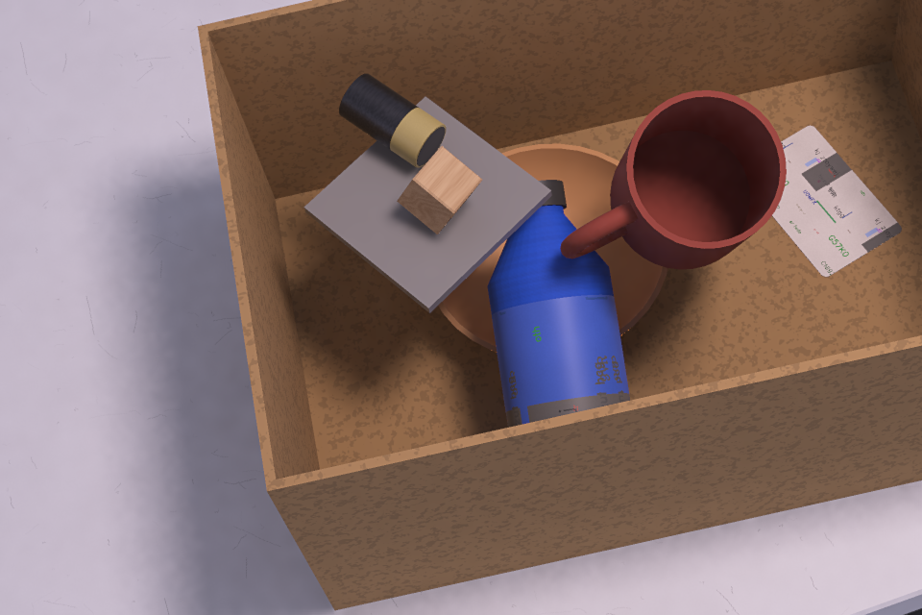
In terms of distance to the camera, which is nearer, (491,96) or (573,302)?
(573,302)

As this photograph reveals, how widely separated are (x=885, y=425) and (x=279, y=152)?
1.225ft

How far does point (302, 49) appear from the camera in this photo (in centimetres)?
95.0

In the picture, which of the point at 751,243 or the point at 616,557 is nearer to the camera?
the point at 616,557

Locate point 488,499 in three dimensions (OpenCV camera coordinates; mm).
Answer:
(13, 91, 858)

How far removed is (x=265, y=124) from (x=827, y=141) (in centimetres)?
32.1

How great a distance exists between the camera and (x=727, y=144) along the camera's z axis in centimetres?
93.5

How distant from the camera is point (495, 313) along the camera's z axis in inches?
36.33

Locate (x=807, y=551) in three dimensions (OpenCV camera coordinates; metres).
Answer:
(0.179, 0.126, 0.937)

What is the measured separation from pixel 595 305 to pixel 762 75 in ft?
0.73

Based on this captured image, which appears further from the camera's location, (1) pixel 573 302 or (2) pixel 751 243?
(2) pixel 751 243

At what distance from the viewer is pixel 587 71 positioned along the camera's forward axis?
3.332 feet

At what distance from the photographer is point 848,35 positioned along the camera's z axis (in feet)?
3.39

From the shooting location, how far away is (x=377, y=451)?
3.240 feet

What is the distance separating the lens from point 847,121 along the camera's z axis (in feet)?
3.44

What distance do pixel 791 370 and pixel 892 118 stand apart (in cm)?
30.0

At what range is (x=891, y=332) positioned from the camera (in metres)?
0.98

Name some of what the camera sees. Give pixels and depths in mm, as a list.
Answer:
- bottle (554, 322): 900 mm
- mug (691, 183): 938 mm
